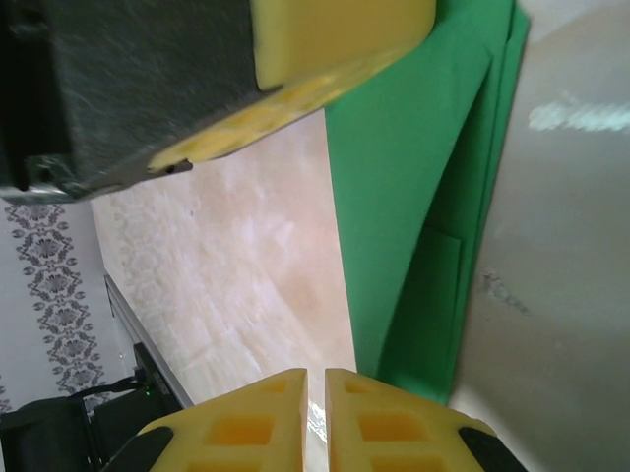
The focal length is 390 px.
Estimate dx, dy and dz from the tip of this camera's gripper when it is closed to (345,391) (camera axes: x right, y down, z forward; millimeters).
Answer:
(5, -5, -17)

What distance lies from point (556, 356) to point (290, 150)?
0.09m

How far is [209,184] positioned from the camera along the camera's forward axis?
18.9 centimetres

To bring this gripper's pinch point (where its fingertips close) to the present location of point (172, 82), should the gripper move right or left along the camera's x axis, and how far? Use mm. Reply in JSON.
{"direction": "left", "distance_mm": 21}

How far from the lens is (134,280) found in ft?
1.35

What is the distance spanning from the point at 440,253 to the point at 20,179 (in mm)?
82

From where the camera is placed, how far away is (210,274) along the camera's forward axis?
216mm

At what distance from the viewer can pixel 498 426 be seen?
3.39 inches

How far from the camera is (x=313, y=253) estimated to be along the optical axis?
0.427 feet

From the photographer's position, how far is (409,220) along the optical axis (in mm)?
92

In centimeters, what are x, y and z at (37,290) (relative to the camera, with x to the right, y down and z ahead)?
(-41.6, 7.6, 57.4)

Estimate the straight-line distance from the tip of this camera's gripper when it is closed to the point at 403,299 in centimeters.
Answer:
3.1

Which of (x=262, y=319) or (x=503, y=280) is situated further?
(x=262, y=319)

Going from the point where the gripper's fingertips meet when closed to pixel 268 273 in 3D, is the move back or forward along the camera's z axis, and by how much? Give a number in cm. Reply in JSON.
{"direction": "forward", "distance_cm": 6.7}

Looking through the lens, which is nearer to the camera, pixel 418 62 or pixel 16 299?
pixel 418 62

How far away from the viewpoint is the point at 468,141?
77 mm

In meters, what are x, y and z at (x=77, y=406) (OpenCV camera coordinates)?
(-0.217, 0.152, 0.348)

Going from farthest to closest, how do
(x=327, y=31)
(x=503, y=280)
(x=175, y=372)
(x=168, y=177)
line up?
(x=175, y=372) > (x=168, y=177) > (x=503, y=280) > (x=327, y=31)

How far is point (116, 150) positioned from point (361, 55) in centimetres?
4.2

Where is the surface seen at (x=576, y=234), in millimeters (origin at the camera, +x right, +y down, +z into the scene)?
(45, -1, 65)

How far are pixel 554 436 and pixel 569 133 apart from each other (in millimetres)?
58

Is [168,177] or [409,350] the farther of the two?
[168,177]

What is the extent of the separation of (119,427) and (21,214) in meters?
0.36

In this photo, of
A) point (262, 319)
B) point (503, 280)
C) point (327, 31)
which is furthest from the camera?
point (262, 319)

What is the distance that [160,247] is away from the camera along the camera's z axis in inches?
11.45

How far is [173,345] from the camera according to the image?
1.085 feet

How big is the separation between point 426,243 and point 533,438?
0.152 ft
